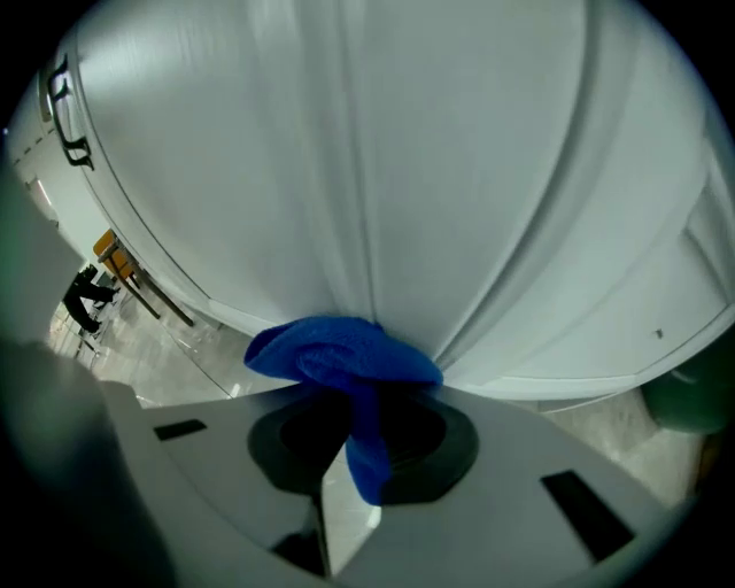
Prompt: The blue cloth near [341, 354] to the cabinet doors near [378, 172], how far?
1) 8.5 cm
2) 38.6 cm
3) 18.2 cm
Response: 1) 8.5 cm

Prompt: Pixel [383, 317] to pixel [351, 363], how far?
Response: 3.0 cm

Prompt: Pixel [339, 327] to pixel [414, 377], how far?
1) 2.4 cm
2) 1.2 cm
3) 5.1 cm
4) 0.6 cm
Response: 3) 5.1 cm

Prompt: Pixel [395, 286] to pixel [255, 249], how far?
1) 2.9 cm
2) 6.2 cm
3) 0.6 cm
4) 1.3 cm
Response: 2) 6.2 cm

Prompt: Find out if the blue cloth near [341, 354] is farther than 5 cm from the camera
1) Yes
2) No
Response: 1) Yes

